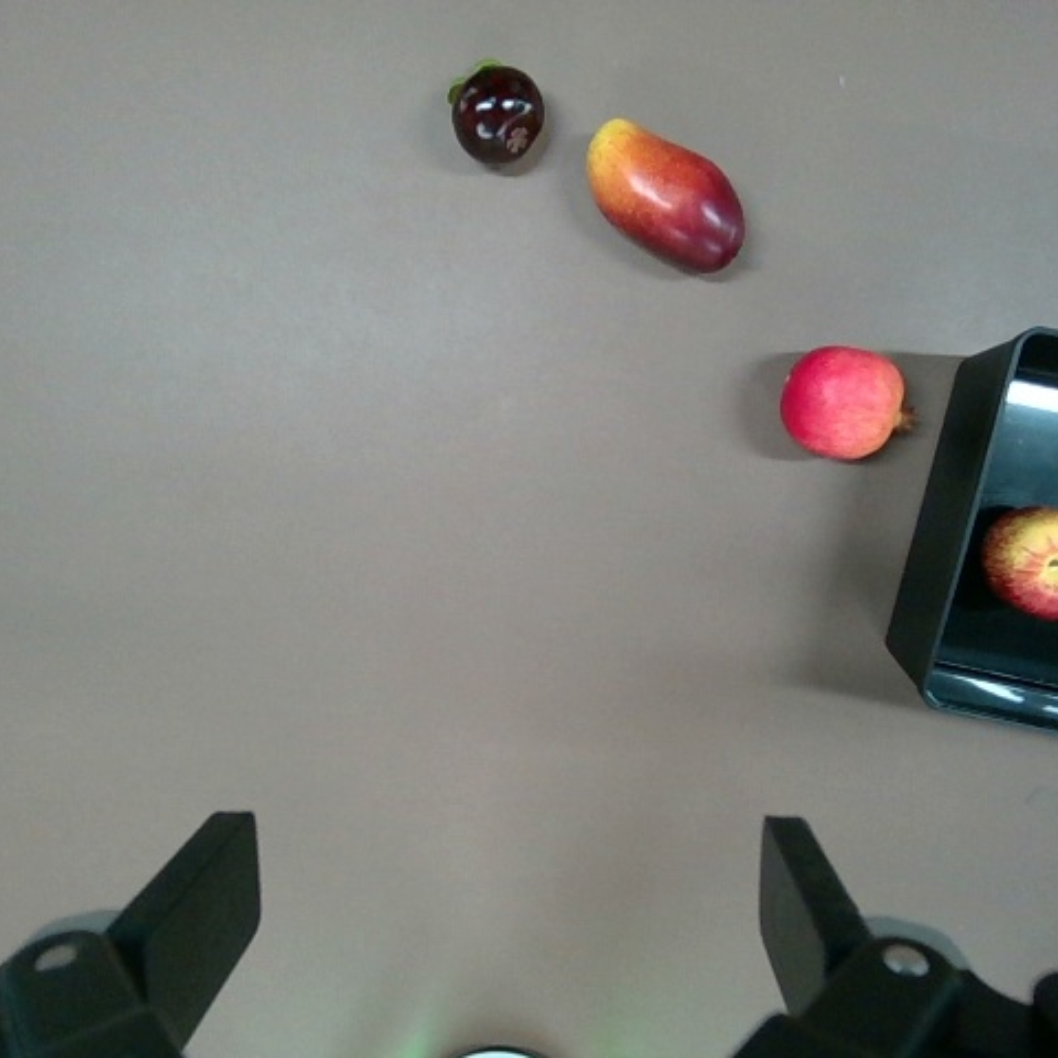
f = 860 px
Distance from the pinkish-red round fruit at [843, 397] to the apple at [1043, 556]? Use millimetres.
A string stretched from the apple at [1043, 556] to the pinkish-red round fruit at [843, 397] would measure 171mm.
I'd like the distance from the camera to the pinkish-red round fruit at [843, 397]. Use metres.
The pinkish-red round fruit at [843, 397] appears at a camera distance of 0.544m.
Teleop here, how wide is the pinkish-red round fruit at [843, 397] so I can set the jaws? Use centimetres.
The real-world width of the pinkish-red round fruit at [843, 397] is close to 7.6cm.
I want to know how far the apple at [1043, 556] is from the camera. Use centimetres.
The apple at [1043, 556] lies at roughly 55.8cm from the camera.
